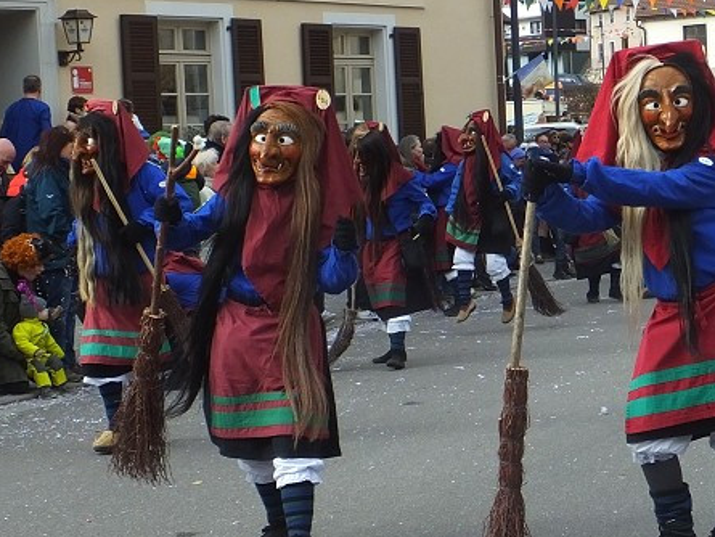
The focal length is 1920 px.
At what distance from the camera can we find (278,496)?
7.33 metres

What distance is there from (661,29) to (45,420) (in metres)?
56.4

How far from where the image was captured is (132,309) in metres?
9.71

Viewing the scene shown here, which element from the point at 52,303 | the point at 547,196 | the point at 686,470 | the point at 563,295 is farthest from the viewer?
the point at 563,295

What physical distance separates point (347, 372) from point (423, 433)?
3306mm

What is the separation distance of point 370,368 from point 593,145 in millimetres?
7032

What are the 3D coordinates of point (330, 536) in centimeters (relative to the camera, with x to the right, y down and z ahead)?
(-11, 106, 767)

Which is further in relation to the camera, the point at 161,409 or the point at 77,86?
the point at 77,86

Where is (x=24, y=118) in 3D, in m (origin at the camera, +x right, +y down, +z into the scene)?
(-3.05, -1.38, 17.91)

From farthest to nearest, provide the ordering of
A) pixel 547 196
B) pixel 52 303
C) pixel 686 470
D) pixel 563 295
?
pixel 563 295, pixel 52 303, pixel 686 470, pixel 547 196

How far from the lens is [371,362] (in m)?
14.1

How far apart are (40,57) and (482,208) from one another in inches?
243

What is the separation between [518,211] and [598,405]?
6305 mm

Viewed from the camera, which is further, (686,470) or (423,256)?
(423,256)

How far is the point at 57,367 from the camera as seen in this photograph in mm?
13290

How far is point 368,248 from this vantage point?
14073mm

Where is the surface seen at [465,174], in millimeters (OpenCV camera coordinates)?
(902, -788, 16033)

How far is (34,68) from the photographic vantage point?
66.4 feet

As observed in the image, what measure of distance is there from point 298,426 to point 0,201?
24.5 ft

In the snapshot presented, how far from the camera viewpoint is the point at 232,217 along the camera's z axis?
282 inches

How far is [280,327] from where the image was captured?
23.1 feet

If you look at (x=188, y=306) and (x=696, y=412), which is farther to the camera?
(x=188, y=306)

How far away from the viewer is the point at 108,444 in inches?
397
